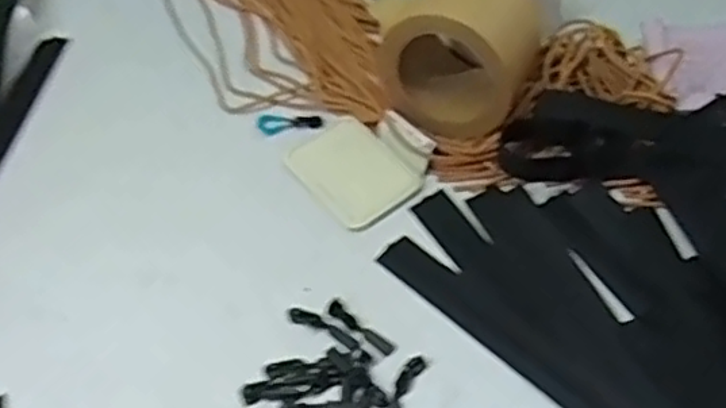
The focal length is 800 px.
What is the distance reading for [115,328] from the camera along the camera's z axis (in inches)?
22.65

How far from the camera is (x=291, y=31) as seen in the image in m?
0.740

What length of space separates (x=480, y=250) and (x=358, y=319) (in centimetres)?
9.8

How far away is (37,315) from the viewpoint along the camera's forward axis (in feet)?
1.951

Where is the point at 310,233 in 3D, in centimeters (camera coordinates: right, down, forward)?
(-3.7, 2.2, 59.2)

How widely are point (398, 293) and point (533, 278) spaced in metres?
0.093

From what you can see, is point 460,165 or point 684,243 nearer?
point 684,243

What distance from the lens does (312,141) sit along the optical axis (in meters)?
0.649

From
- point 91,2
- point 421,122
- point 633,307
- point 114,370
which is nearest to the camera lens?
point 633,307

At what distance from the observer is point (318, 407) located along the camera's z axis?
0.494 m

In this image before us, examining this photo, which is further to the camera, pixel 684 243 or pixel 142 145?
pixel 142 145

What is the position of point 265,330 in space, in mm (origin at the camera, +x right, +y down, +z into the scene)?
(-64, 85, 546)

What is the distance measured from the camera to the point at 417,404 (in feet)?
1.609

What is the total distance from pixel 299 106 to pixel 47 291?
23.7 cm

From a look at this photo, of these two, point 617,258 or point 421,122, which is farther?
point 421,122

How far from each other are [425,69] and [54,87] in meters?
0.349

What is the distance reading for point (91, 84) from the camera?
0.750 m

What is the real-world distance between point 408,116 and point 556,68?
0.400 ft

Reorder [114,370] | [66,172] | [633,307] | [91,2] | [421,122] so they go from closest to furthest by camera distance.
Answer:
[633,307]
[114,370]
[421,122]
[66,172]
[91,2]

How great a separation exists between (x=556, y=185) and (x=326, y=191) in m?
0.173

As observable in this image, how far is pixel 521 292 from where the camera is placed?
1.741ft

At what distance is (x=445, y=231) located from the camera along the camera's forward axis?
572 mm

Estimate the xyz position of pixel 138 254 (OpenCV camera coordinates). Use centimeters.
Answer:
(-16.2, 3.8, 61.2)
